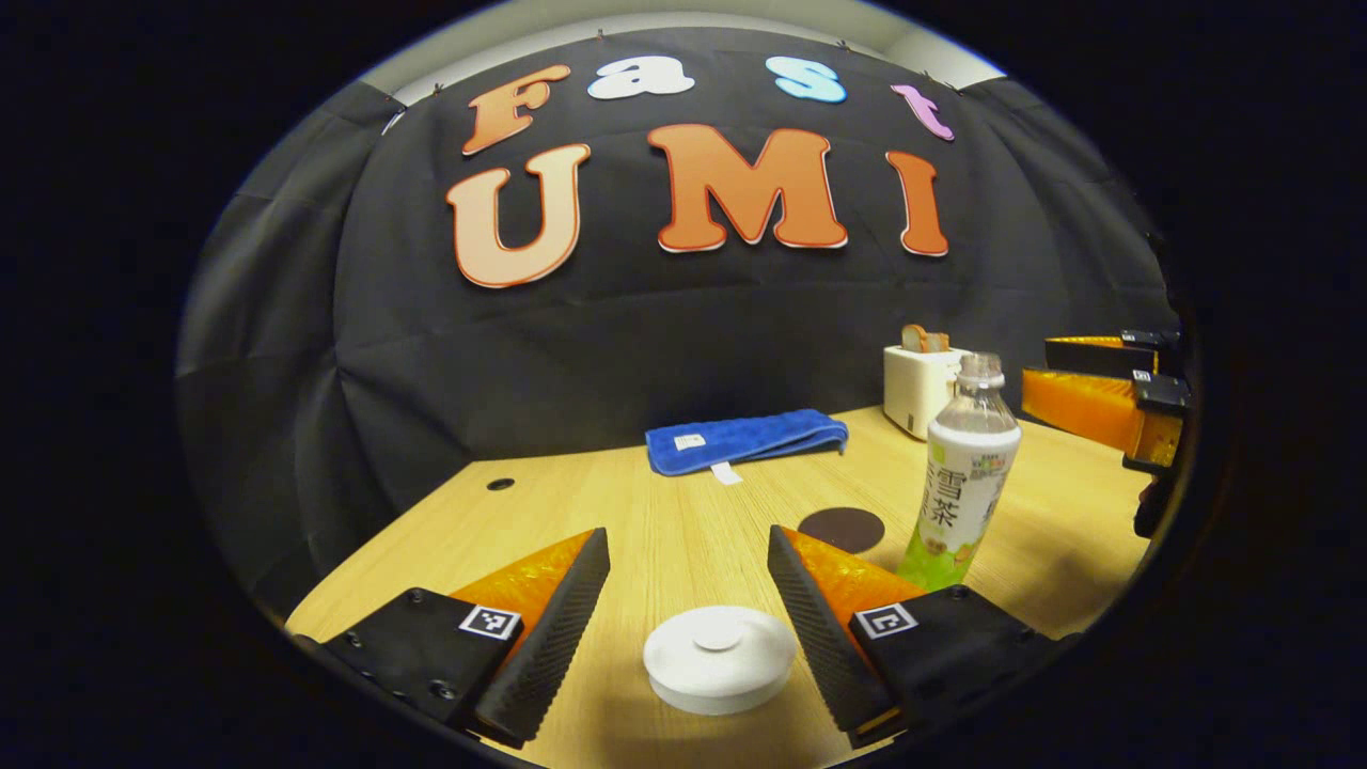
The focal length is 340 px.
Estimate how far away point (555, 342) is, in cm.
60.9
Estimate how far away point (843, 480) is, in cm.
44.3
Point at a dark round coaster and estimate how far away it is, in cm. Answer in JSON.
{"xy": [847, 527], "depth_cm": 32.7}
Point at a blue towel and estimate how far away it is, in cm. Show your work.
Position in the image: (686, 446)
Opposite edges: (648, 454), (846, 426)
Apparent size = sqrt((846 - 648)^2 + (454 - 426)^2) = 200 px
Physical size: about 36.1 cm
Depth = focal length * physical size / apparent size = 340 * 36.1 / 200 = 61.4 cm
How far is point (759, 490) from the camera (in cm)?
46.5
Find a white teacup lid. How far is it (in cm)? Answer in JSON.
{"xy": [719, 649], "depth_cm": 13.5}
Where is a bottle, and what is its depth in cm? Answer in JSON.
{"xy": [975, 430], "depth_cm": 13.2}
